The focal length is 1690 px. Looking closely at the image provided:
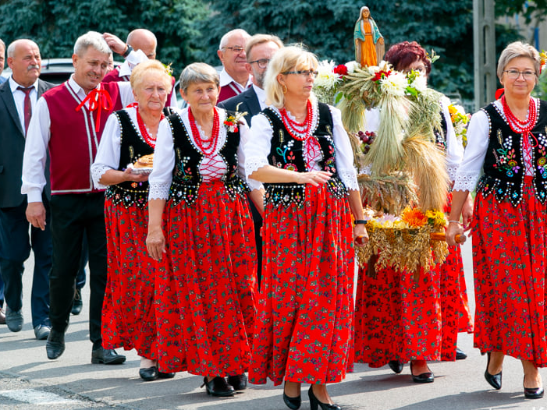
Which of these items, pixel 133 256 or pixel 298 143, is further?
pixel 133 256

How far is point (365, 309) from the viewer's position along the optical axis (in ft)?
36.7

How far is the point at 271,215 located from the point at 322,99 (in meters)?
1.61

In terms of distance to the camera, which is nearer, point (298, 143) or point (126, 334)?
point (298, 143)

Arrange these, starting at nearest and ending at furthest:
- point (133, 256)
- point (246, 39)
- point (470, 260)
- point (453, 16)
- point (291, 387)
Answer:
point (291, 387), point (133, 256), point (246, 39), point (470, 260), point (453, 16)

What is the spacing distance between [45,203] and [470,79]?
25.6 metres

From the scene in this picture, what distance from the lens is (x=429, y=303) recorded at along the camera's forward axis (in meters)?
10.8

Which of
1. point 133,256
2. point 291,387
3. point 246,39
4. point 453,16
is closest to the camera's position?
point 291,387

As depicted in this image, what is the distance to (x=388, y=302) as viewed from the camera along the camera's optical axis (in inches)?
438

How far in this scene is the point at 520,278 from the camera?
9959 millimetres

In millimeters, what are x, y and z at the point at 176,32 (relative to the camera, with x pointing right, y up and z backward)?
(-2554, 4563, -44644)

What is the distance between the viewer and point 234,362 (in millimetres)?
10361

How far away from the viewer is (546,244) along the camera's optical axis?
10.1 metres

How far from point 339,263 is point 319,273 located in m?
0.15

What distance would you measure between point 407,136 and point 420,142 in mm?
99

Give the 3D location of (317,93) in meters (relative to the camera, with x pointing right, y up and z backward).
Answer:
(0.29, 0.73, -11.06)

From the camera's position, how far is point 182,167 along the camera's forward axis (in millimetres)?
10337

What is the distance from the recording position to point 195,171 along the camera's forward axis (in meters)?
10.4

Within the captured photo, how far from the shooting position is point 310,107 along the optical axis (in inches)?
388

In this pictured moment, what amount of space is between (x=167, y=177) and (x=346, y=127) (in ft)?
4.44

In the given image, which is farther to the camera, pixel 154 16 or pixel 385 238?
pixel 154 16

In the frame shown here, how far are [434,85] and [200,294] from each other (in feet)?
94.2

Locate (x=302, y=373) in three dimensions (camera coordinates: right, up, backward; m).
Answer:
(0.16, -0.94, -9.37)
